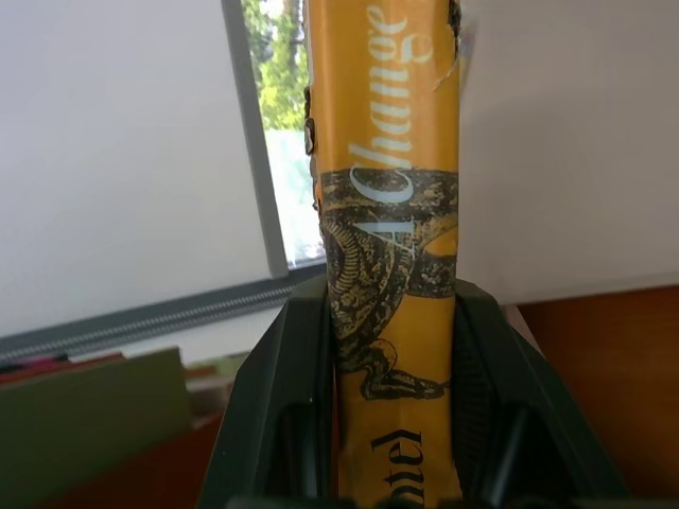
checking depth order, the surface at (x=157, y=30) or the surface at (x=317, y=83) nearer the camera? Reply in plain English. It looks like the surface at (x=317, y=83) is nearer.
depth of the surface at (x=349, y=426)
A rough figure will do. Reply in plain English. The surface at (x=349, y=426) sits about 7 centimetres away.
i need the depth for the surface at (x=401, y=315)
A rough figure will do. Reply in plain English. Estimated at 7 centimetres.
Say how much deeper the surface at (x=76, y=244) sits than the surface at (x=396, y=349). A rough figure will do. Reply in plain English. 50 centimetres farther.
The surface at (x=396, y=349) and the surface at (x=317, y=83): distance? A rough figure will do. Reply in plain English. About 5 centimetres apart.
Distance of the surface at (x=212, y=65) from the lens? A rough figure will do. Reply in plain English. Roughly 57 centimetres from the viewpoint.
